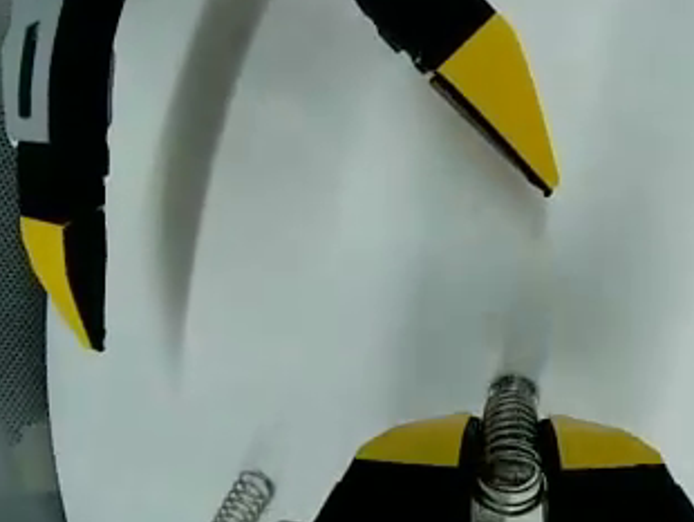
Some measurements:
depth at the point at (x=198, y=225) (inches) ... 7.5
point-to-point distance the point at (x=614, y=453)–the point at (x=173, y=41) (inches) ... 9.2
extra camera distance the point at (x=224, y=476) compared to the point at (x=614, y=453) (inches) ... 4.2
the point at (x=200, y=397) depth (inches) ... 7.4
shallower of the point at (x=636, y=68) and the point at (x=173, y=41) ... point at (x=636, y=68)
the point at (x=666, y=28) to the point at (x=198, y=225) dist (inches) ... 7.8
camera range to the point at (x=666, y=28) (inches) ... 5.0
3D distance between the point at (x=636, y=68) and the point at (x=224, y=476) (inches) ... 9.0
